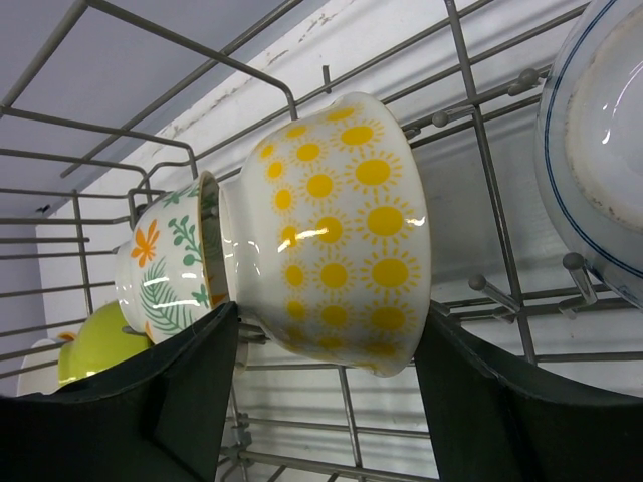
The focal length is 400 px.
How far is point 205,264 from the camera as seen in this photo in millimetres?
160

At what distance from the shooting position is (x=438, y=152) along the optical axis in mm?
216

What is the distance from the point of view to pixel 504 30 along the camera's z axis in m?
0.197

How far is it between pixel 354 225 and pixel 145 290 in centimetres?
11.1

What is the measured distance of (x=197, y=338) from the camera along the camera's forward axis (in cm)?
10.3

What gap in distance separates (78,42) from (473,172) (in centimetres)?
28.1

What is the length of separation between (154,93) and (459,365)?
14.00 inches

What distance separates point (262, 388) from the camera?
300 mm

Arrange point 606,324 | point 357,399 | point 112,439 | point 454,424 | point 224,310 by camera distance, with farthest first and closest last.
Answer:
point 357,399, point 606,324, point 224,310, point 454,424, point 112,439

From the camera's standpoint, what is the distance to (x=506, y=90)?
182mm

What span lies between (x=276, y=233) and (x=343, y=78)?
16.8cm

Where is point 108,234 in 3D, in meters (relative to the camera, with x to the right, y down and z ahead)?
(-0.272, -0.016, 0.482)

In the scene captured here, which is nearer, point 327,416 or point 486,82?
point 486,82

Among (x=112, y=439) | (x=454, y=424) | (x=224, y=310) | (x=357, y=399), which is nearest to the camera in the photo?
(x=112, y=439)

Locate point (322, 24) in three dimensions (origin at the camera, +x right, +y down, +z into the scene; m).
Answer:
(-0.005, -0.154, 0.271)

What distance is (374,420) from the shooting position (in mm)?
242

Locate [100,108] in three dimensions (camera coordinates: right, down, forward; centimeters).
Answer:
(-20.7, -12.5, 35.4)

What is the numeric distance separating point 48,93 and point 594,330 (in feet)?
1.342

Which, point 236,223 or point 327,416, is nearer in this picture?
point 236,223

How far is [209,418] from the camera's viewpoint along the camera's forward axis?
0.105 metres

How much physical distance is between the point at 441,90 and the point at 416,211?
13.4cm

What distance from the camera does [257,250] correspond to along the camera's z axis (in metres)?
0.126

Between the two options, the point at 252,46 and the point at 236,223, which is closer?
the point at 236,223
